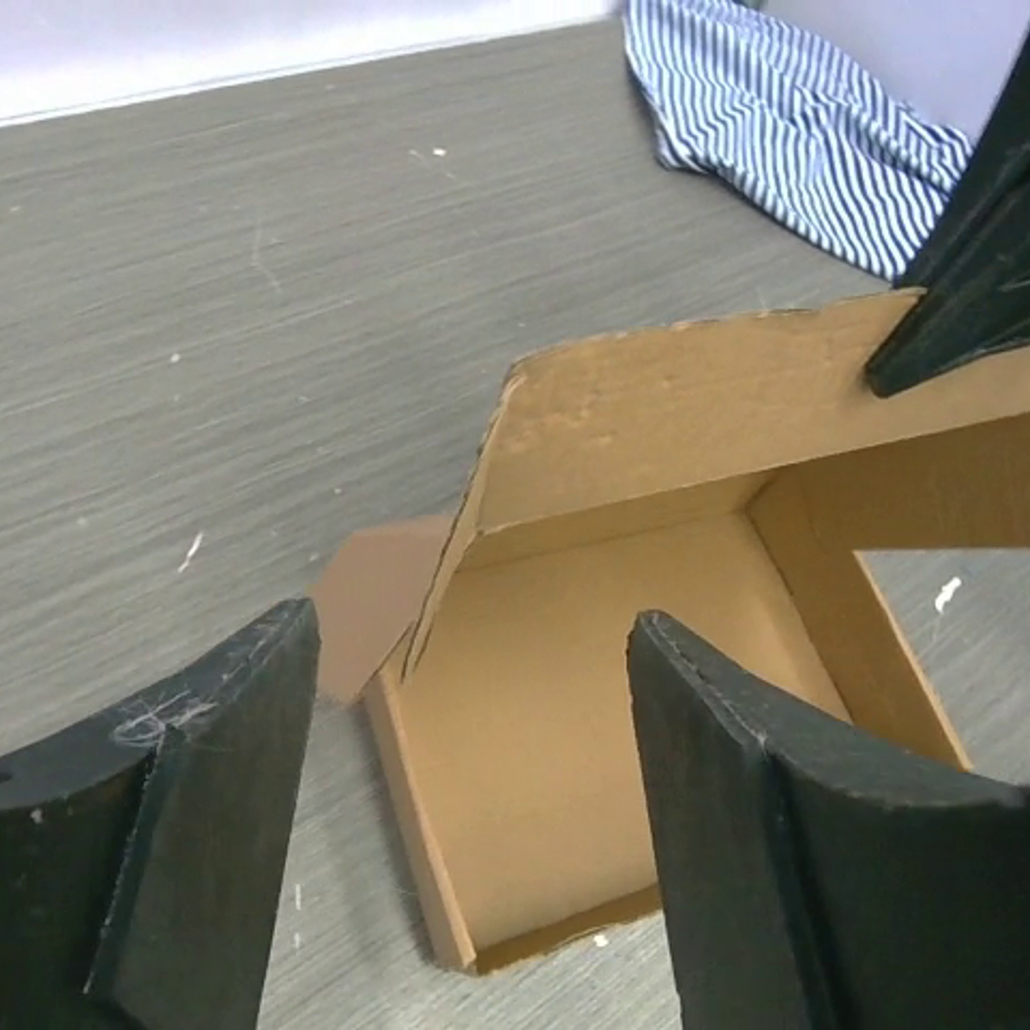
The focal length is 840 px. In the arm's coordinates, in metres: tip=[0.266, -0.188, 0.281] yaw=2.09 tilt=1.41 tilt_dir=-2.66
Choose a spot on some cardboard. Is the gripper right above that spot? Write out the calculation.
Cardboard: at (702, 473)
Going straight down, the gripper lands at: (343, 845)
Gap right in the image ≈ 0.075 m
Gap up in the image ≈ 0.067 m
Image right, in the arm's axes = (cos(yaw), sin(yaw)) = (cos(2.09), sin(2.09)) = (-0.496, 0.868)
Image up, in the arm's axes = (-sin(yaw), cos(yaw)) = (-0.868, -0.496)
Move = gap right * image right + gap up * image up = 0.075 * (-0.496, 0.868) + 0.067 * (-0.868, -0.496) = (-0.095, 0.032) m
Goal = tip + move = (0.266, -0.188) + (-0.095, 0.032) = (0.171, -0.156) m
Distance to move = sqrt((-0.095)^2 + 0.032^2) = 0.100 m
Lined up (within 0.02 m)? 0.100 >= 0.02, so no
